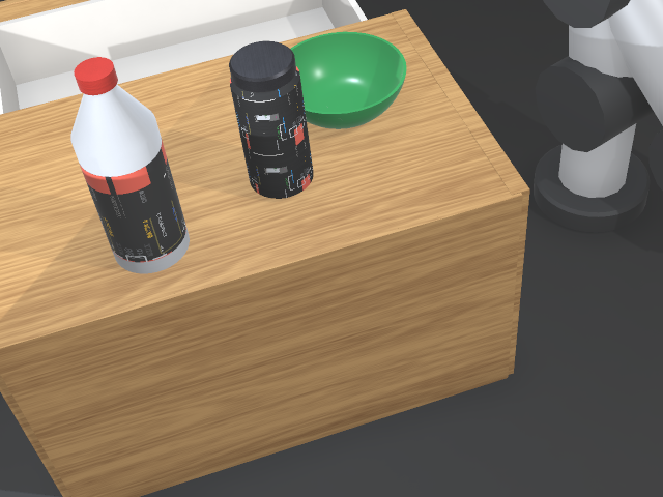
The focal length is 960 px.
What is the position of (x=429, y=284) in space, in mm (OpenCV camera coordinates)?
(93, 34, 908)

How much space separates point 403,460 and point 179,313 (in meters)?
0.321

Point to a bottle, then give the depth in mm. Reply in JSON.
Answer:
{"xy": [127, 172], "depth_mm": 750}

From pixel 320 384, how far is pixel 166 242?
24.3cm

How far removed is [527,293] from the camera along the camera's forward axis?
1.146 meters

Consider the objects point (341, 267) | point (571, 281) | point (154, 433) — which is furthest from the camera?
point (571, 281)

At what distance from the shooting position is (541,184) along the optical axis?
4.001ft

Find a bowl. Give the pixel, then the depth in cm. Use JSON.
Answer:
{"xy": [348, 78], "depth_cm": 98.6}

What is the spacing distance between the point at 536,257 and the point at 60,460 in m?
0.608

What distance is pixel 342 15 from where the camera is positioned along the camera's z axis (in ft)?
4.013

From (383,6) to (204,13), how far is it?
0.410 meters

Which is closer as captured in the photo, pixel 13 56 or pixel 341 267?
pixel 341 267

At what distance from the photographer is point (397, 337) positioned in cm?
95.1

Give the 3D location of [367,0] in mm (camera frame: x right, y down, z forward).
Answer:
(60, -414, 1601)

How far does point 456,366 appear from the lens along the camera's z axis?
101.9cm

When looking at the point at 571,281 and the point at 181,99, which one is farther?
the point at 571,281

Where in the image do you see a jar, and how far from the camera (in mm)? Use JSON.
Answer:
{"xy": [271, 118], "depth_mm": 808}

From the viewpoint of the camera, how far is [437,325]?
0.958 metres

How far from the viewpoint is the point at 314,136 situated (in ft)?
3.085

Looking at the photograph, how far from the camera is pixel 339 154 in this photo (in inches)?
36.17
